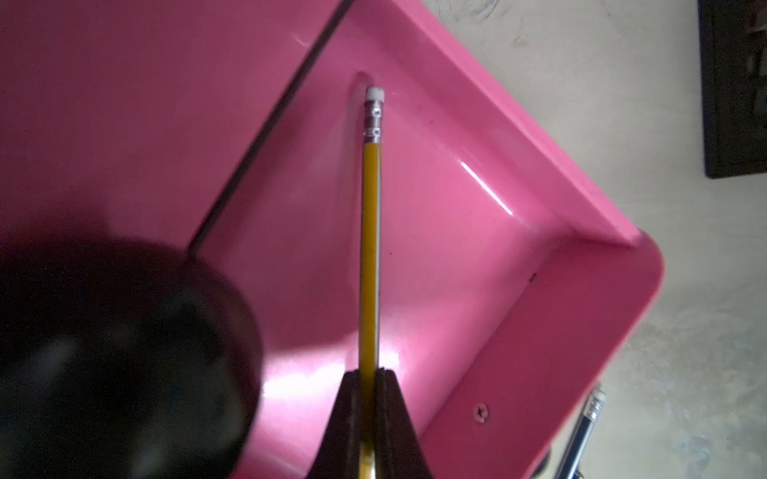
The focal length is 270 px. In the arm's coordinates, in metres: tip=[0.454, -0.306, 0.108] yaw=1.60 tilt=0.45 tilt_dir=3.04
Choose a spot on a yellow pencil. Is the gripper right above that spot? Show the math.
Yellow pencil: at (374, 100)
Going straight down, the gripper lands at: (374, 385)
Error right in the picture ≈ 0.000 m
Error up in the picture ≈ 0.092 m
Picture right, in the arm's axes = (cos(yaw), sin(yaw)) = (cos(1.60), sin(1.60)) = (-0.029, 1.000)
Picture up, in the arm's axes = (-sin(yaw), cos(yaw)) = (-1.000, -0.029)
Move = error right × picture right + error up × picture up = 0.000 × (-0.029, 1.000) + 0.092 × (-1.000, -0.029) = (-0.092, -0.003) m
Goal = tip + move = (0.454, -0.306) + (-0.092, -0.003) = (0.362, -0.309) m
Distance to move = √((-0.092)² + (-0.003)²) = 0.092 m
Lined up (within 0.02 m)? 0.092 ≥ 0.02, so no
